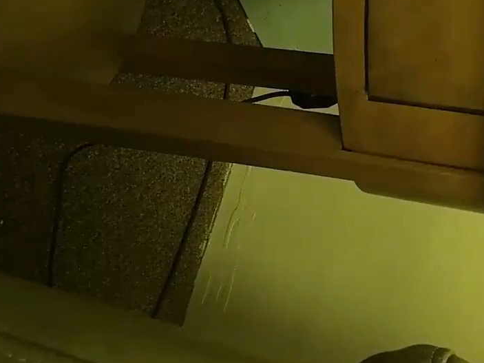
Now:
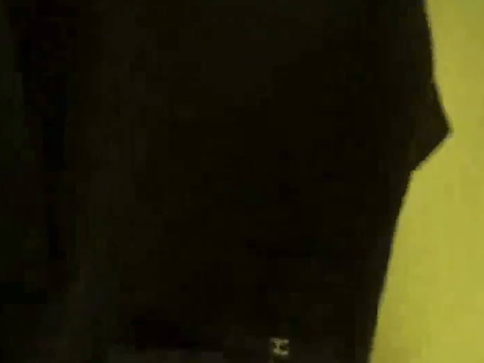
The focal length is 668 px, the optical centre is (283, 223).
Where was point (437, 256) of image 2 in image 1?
out of view
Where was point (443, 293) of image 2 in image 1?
out of view
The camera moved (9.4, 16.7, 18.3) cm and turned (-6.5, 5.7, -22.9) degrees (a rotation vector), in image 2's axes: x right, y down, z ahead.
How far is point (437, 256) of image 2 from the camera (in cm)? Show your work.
In image 1: out of view, so can't triangulate
Estimated depth ≈ 110.6 cm
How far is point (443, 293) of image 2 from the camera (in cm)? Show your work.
In image 1: out of view, so can't triangulate
Estimated depth ≈ 109.0 cm
